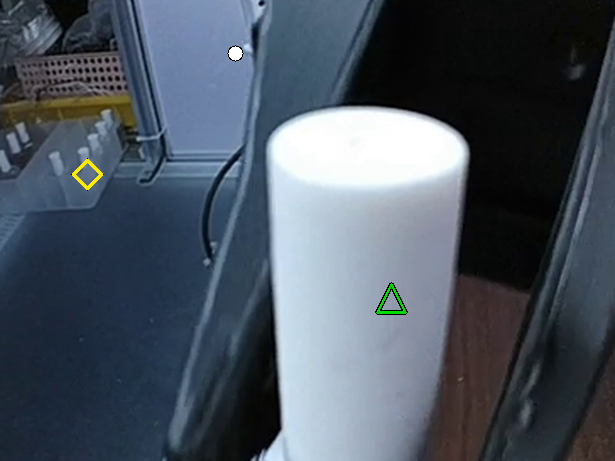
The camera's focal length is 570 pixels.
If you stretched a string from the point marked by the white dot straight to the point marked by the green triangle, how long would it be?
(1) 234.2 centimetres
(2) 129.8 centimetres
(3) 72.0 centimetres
3
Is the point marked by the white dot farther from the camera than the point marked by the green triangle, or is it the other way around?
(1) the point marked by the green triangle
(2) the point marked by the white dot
2
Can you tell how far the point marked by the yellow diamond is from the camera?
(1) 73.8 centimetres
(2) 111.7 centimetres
1
